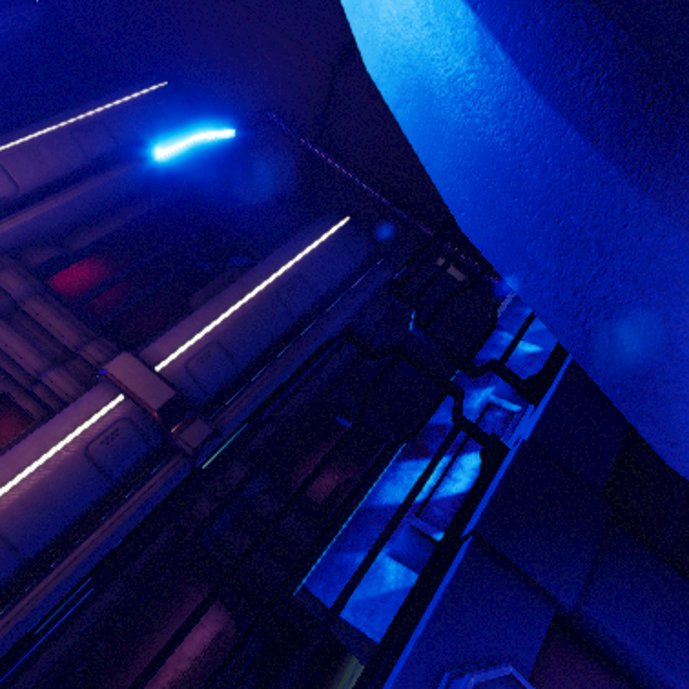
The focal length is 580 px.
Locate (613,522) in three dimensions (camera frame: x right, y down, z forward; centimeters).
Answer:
(146, 94, 313)

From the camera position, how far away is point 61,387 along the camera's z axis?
9.09 m

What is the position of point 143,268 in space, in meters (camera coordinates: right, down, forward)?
(-3.48, -1.45, 11.00)

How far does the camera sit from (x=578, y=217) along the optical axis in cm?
234

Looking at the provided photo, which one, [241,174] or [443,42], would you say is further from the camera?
[241,174]

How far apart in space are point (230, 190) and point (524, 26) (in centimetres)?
1041

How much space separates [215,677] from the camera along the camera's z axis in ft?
9.04

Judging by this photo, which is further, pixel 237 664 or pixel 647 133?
pixel 237 664

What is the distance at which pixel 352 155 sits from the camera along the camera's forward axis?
32.3 feet

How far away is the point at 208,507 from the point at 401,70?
691cm

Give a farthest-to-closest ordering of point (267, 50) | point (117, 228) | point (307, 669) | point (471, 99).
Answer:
point (117, 228)
point (267, 50)
point (307, 669)
point (471, 99)

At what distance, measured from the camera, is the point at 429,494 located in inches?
158

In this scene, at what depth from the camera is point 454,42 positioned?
267 centimetres

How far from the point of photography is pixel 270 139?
35.9 ft

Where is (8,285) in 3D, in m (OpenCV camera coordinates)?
(-4.97, -1.02, 9.72)

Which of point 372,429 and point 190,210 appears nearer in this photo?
point 372,429

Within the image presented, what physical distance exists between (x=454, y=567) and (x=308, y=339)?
708 centimetres

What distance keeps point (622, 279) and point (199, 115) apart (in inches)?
444

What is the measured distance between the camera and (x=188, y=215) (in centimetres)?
1178

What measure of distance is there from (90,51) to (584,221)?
13651 mm

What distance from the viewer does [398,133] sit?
889 centimetres

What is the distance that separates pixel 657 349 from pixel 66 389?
849 centimetres

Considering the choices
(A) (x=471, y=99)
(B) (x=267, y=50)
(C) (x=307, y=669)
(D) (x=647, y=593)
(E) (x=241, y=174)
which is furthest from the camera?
(E) (x=241, y=174)
